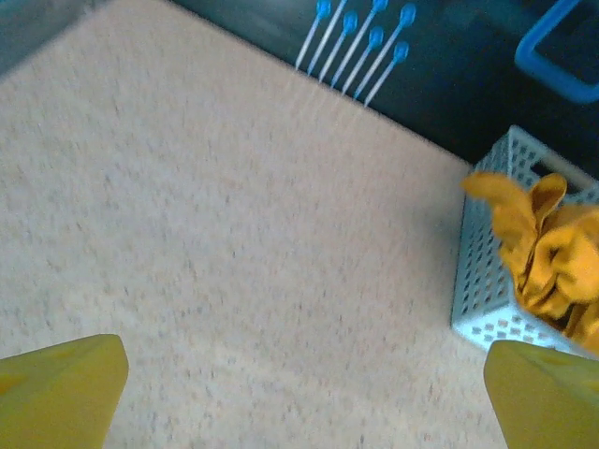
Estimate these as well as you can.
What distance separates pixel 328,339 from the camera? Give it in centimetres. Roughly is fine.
around 31 cm

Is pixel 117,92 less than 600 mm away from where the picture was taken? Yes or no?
yes

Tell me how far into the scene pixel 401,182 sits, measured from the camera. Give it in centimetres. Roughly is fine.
around 46 cm

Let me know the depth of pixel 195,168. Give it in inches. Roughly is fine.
around 14 in

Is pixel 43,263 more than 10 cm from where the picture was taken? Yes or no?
yes

